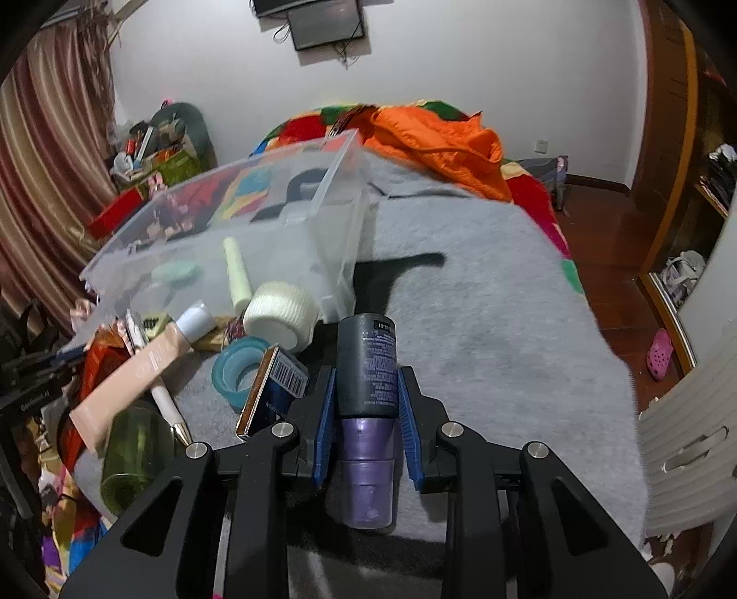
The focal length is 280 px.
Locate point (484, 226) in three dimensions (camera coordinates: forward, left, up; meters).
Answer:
(0.220, -0.103, 0.068)

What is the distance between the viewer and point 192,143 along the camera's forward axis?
1385 millimetres

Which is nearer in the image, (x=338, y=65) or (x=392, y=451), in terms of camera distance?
(x=392, y=451)

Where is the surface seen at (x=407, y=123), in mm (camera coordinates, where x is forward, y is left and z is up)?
(417, -76, 317)

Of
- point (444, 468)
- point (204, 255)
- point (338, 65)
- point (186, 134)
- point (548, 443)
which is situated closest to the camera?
point (444, 468)

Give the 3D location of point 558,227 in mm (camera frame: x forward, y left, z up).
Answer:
(503, -428, 173)

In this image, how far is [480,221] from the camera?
226 mm

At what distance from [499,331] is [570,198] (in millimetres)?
1907

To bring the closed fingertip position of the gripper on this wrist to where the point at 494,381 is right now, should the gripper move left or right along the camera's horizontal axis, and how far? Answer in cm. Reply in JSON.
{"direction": "right", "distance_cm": 6.4}

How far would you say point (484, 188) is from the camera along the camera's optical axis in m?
0.409

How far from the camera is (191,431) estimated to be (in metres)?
0.129

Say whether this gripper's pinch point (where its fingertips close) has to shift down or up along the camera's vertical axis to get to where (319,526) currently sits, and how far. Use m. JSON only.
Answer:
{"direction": "down", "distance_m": 0.056}

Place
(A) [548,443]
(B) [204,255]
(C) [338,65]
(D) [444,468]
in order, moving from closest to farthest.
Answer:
(D) [444,468] → (A) [548,443] → (B) [204,255] → (C) [338,65]

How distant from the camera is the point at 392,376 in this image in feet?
0.365

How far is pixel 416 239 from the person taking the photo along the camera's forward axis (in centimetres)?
20.8

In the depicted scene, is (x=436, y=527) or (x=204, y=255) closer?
(x=436, y=527)

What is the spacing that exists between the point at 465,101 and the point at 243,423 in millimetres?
1847

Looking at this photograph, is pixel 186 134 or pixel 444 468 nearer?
pixel 444 468

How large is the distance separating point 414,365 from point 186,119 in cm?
208.8

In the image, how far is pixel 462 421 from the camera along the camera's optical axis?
0.118 m

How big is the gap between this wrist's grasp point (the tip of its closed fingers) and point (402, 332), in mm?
44

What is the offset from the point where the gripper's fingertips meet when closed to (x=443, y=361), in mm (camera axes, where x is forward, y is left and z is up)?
(13, -41, 7)

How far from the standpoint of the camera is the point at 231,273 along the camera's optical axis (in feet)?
0.494

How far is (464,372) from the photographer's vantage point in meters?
0.135

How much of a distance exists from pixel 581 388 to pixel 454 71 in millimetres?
1768

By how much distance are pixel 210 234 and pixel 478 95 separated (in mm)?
1800

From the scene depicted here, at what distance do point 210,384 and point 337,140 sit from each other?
0.225 meters
